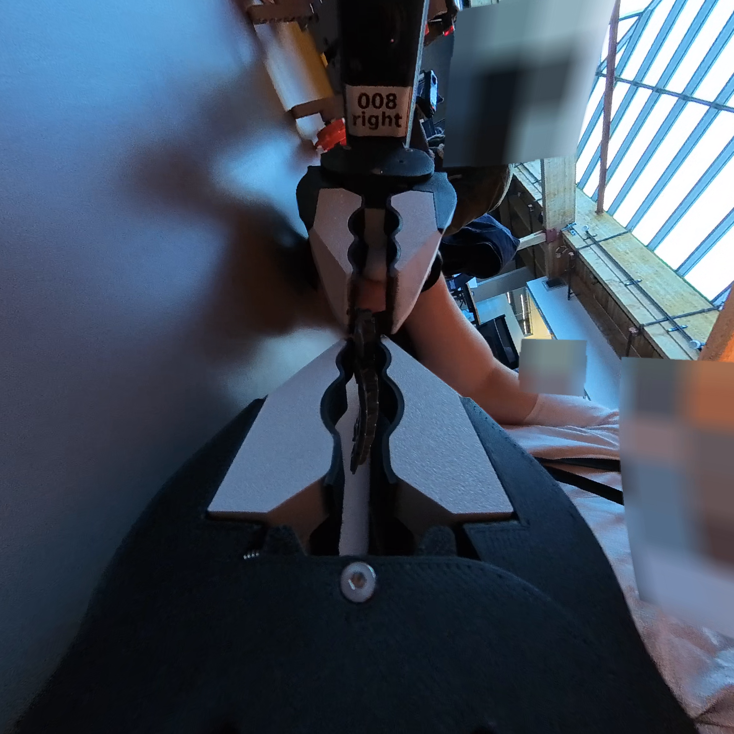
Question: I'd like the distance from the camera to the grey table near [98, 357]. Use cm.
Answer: 8.3

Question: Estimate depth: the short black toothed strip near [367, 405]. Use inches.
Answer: 5.3

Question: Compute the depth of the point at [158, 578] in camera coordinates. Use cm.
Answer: 5.4

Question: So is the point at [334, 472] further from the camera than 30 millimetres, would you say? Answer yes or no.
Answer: yes

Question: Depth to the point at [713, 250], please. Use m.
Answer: 4.226

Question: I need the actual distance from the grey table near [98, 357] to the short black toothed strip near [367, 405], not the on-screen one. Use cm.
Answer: 9.1

